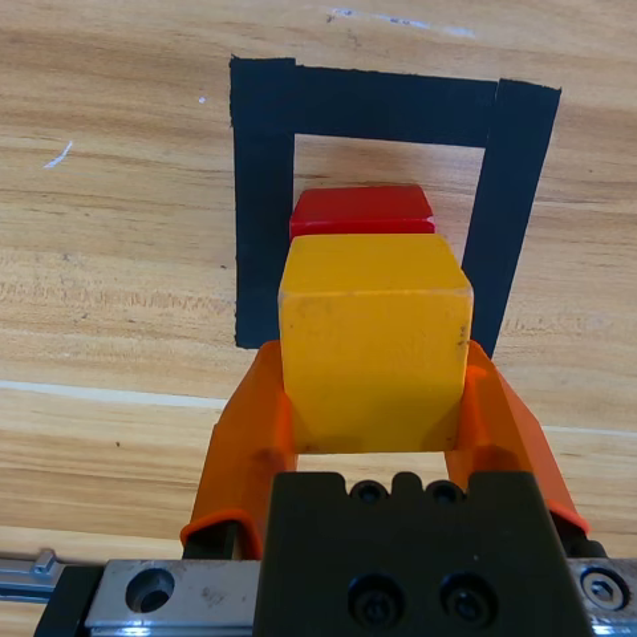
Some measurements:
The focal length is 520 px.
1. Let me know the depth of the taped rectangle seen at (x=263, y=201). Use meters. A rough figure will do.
It's roughly 0.18 m from the lens.
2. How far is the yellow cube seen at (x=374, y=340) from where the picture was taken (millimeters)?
Depth: 108 mm.
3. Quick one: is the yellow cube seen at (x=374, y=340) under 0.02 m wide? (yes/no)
No.
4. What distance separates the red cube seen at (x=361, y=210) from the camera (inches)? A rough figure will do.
Roughly 6 in.
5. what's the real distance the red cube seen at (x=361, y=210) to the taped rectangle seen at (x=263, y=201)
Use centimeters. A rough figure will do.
Best guess: 5 cm.
